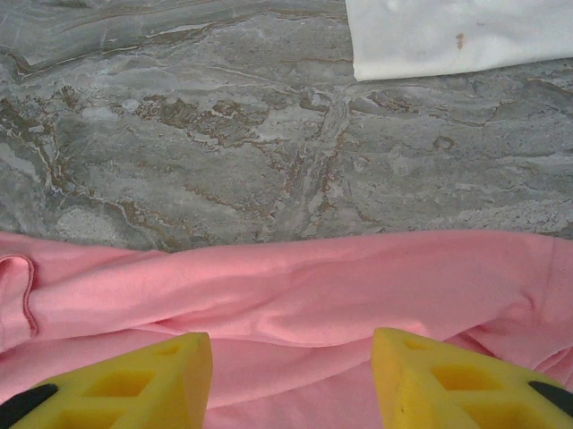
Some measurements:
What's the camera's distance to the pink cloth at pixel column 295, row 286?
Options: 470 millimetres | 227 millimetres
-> 227 millimetres
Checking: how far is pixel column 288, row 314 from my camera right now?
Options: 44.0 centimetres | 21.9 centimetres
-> 21.9 centimetres
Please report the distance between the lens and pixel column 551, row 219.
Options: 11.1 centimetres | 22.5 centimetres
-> 22.5 centimetres
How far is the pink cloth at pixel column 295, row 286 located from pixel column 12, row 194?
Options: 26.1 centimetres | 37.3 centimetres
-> 26.1 centimetres
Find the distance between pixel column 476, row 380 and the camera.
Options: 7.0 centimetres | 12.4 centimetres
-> 7.0 centimetres
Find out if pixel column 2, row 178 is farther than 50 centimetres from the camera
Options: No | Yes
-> No
